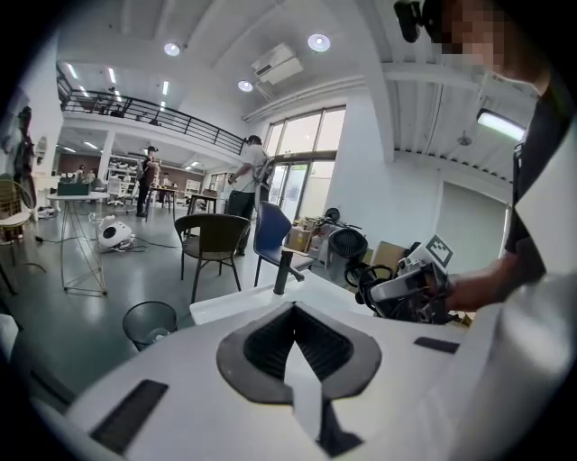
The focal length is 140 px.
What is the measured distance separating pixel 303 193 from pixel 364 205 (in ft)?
5.86

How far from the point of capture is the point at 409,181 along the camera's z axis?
2046 mm

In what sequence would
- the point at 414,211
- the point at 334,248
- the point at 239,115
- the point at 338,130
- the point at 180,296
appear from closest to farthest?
the point at 334,248 < the point at 180,296 < the point at 414,211 < the point at 338,130 < the point at 239,115

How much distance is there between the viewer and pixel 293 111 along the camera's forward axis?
3.87 meters

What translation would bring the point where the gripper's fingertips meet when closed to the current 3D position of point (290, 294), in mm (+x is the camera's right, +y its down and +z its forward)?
(-7, 201, 406)

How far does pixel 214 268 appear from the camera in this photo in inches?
52.52

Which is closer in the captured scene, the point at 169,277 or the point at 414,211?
the point at 169,277

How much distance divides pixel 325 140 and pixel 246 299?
429.5cm

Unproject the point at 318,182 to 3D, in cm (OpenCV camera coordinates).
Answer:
(76.7, -135.0, 354.4)

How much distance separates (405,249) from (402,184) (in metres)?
1.27

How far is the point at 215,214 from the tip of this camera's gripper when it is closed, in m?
0.75

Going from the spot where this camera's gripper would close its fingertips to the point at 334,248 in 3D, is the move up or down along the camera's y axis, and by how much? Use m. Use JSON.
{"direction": "up", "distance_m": 0.023}

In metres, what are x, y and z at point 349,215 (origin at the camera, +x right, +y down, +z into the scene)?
(1.281, -0.350, 2.817)

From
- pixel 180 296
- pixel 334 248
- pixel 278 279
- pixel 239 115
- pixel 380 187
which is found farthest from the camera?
pixel 239 115

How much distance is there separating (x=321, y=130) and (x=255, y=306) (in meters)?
4.64

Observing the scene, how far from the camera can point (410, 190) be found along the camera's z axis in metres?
2.05

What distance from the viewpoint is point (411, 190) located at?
203.8 centimetres

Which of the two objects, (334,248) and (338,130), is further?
(338,130)

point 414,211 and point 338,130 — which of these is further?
point 338,130

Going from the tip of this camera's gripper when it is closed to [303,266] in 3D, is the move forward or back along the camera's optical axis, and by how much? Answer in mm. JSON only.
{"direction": "forward", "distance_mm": 911}

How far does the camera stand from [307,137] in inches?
147.98

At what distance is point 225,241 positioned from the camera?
0.84 metres

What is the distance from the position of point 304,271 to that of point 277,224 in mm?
562

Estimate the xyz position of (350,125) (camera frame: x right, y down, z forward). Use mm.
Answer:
(1478, -2637, 2704)

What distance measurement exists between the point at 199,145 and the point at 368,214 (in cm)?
602.7

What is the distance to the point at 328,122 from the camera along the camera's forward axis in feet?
10.92

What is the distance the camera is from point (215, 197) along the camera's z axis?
191.9 cm
